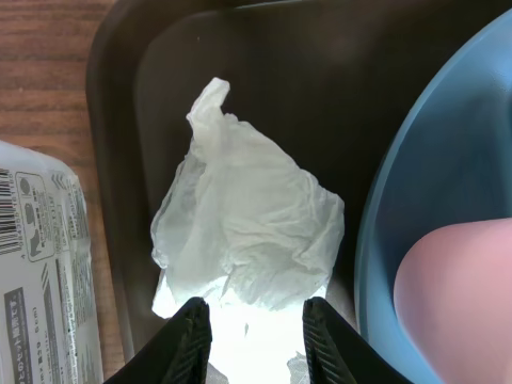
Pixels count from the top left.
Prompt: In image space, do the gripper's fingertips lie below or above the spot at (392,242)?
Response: The gripper's fingertips appear below the spot at (392,242) in the image.

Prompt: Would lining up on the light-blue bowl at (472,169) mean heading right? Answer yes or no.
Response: yes

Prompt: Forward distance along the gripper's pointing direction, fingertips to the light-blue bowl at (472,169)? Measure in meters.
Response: The remaining forward travel before the fingers are even with the light-blue bowl at (472,169) is 0.067 m.

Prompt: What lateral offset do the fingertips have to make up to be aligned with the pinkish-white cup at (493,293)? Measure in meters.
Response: Lining my fingers up with the pinkish-white cup at (493,293) takes a sideways move of 0.058 m to the right.

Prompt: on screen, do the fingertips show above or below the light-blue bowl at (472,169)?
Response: In the photo, the fingertips are below the light-blue bowl at (472,169).

